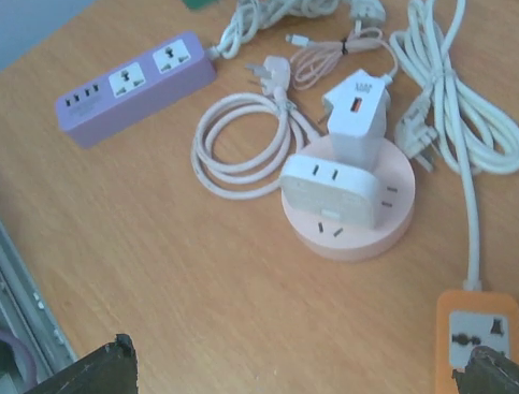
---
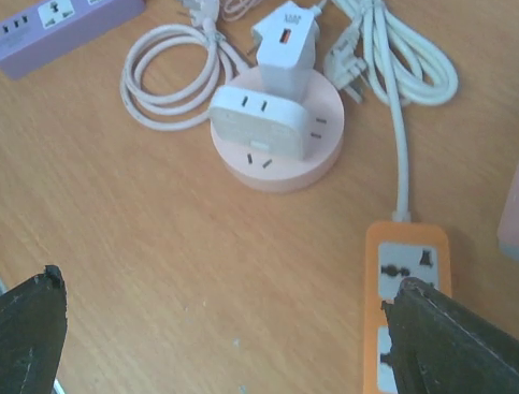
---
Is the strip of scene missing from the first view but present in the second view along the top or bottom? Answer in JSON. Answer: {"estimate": "bottom"}
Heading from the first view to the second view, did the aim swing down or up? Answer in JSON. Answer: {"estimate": "down"}
